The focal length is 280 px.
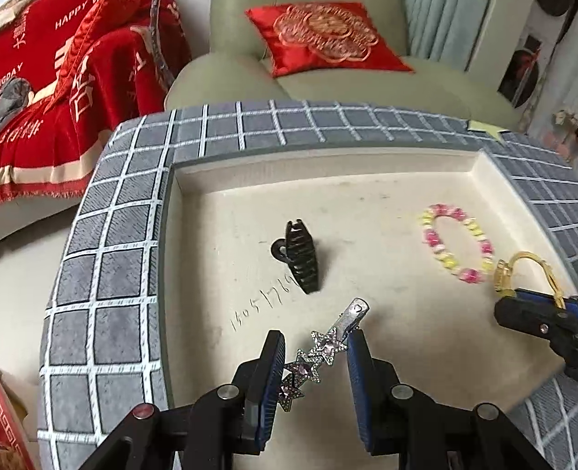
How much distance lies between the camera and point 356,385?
85mm

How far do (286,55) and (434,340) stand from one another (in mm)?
770

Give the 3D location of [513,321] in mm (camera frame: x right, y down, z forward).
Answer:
(130, 47, 121)

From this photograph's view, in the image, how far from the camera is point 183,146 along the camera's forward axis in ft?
0.869

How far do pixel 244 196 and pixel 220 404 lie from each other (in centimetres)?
16.6

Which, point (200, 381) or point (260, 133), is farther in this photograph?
point (260, 133)

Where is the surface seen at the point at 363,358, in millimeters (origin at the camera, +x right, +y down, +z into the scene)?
(27, 44, 94)

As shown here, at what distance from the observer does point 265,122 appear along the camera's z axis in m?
0.298

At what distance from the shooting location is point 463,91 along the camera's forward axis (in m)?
0.657

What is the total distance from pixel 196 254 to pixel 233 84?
1.523 ft

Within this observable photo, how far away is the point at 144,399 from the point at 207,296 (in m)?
0.074

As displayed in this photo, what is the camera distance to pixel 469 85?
68.1 cm

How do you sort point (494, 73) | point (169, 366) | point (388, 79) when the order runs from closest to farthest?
1. point (169, 366)
2. point (388, 79)
3. point (494, 73)

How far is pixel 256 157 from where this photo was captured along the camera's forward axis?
0.671 feet

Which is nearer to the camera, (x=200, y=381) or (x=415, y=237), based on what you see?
(x=200, y=381)

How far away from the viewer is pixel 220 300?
0.532 ft

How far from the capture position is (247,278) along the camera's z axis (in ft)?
0.563

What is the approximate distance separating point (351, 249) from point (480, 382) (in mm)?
125

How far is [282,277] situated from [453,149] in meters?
0.206

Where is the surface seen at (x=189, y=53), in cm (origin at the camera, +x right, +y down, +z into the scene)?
(-51.3, -92.1, 115.3)

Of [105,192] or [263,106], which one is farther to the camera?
[263,106]

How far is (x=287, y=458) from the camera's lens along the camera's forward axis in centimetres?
10.9

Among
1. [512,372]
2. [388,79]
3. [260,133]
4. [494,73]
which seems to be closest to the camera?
[512,372]
